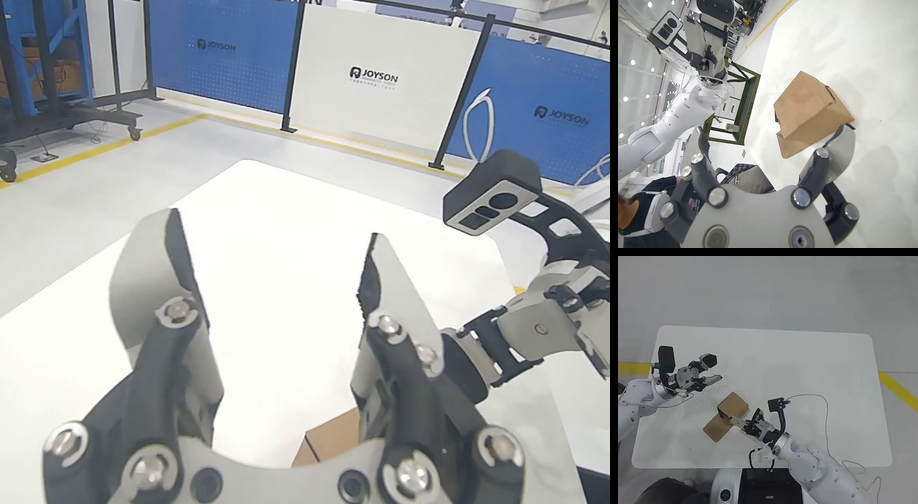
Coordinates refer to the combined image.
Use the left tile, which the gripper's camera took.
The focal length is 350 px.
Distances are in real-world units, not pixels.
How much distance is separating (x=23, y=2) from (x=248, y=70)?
5.713 feet

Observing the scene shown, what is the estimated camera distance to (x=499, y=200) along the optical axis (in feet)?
0.816

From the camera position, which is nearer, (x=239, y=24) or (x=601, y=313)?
(x=601, y=313)

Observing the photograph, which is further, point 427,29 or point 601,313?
point 427,29

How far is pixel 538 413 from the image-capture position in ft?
1.298

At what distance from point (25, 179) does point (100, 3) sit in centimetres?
175.3

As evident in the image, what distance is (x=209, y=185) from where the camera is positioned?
0.679 metres

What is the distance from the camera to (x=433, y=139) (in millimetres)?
2968

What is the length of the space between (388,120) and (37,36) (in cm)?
261.9

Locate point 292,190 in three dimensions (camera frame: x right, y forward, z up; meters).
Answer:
(-0.028, 0.736, 0.129)

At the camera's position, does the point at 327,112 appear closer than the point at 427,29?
No

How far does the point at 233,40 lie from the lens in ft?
9.866

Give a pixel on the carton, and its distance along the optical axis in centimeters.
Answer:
[332, 439], 23.6 centimeters

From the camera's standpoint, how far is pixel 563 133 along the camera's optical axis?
2.659m

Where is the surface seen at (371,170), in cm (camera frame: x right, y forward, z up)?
(52.4, 274.7, 63.8)

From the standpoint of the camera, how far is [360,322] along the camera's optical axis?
1.485ft

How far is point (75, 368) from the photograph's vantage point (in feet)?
1.014

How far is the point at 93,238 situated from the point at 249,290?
1.321 m
